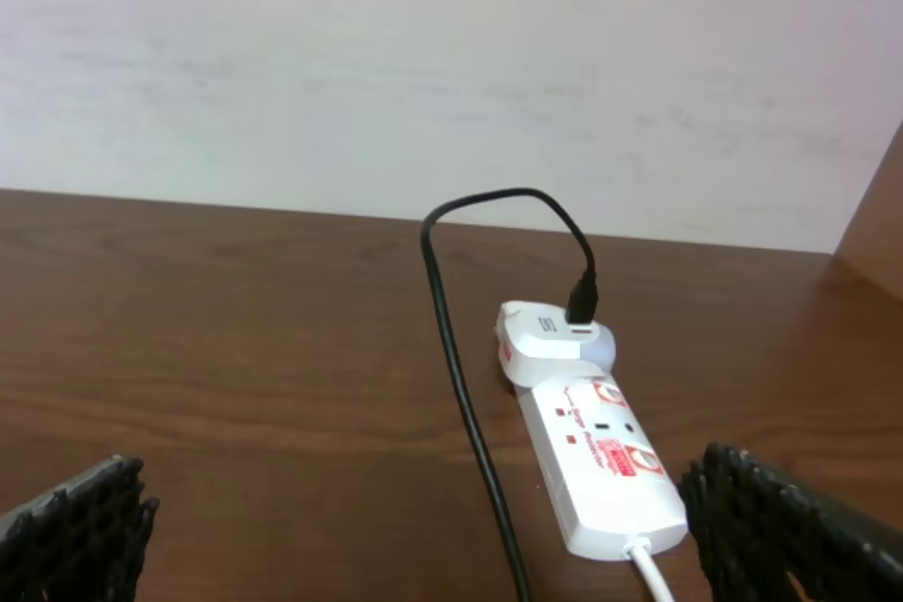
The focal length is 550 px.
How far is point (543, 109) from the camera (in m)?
0.550
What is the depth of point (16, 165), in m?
0.568
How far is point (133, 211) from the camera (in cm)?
56.3
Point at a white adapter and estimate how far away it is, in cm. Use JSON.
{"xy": [616, 500], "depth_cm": 27.0}
